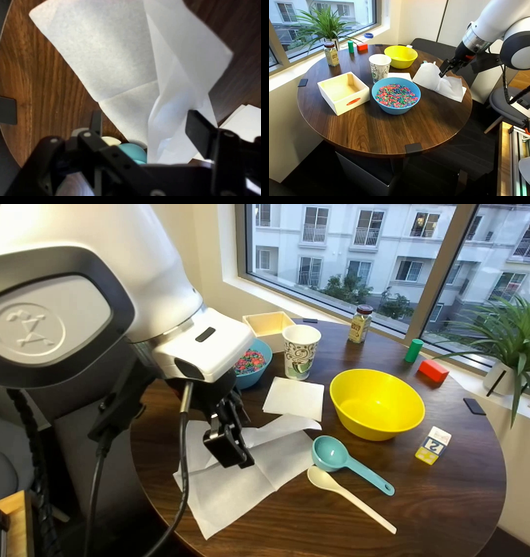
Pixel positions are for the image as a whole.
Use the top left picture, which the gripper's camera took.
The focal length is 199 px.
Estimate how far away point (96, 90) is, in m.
0.232
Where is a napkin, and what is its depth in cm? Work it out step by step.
Location: (119, 51)
Opposite edges: (94, 99), (192, 12)
Apparent size = √((192 − 94)² + (99 − 12)²) = 131 px
Real size ≈ 13.5 cm
Distance = focal length × real size ÷ apparent size = 199 × 13.5 ÷ 131 = 20.5 cm
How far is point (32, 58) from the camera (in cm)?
20.7
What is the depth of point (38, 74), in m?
0.220
